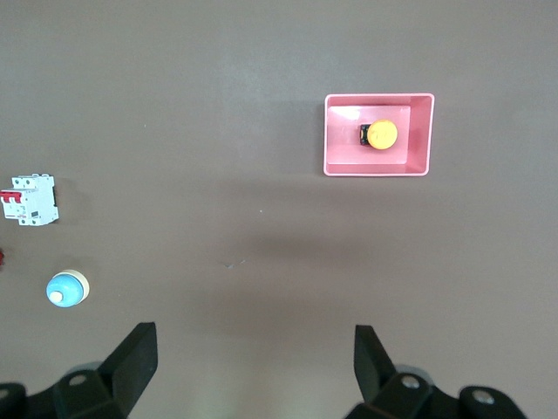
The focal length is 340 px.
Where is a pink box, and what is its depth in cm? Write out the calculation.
Position in the image: (410, 111)
Edges: (324, 134), (431, 134)
Span in the image = 431 − 324 = 107 px
Actual span ≈ 15.3 cm
Depth = focal length × actual span / span in the image = 340 × 15.3 / 107 = 48.6 cm
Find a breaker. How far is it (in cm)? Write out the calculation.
Position in the image: (30, 202)
Edges: (25, 176), (32, 225)
Span in the image = √((32 − 25)² + (225 − 176)²) = 49 px
Actual span ≈ 7.7 cm
Depth = focal length × actual span / span in the image = 340 × 7.7 / 49 = 53.4 cm
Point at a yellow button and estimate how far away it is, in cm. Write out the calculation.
Position in the image: (382, 131)
Edges: (367, 134), (397, 134)
Span in the image = 397 − 367 = 30 px
Actual span ≈ 3.9 cm
Depth = focal length × actual span / span in the image = 340 × 3.9 / 30 = 44.2 cm
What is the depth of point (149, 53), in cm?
51.0
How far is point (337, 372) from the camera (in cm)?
61.8
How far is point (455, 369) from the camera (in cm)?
60.7
